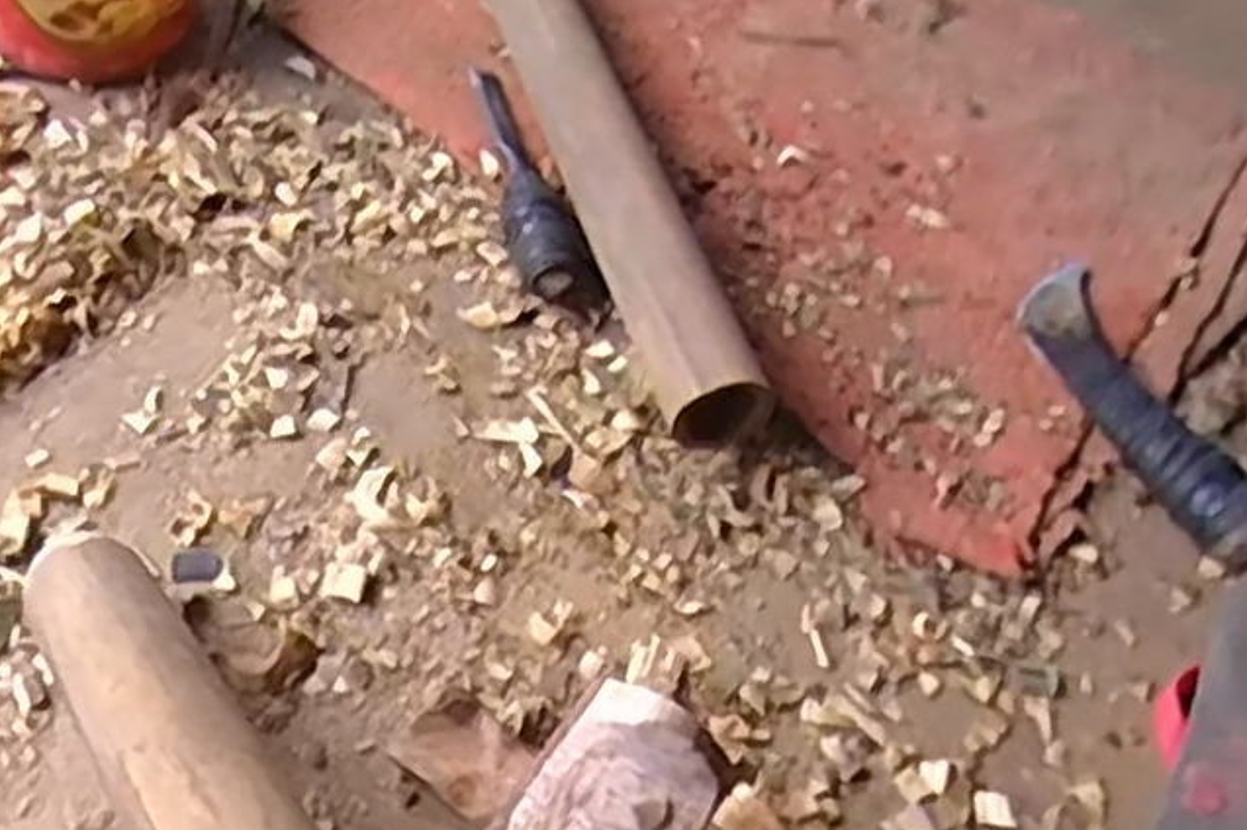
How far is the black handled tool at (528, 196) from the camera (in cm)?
83.2
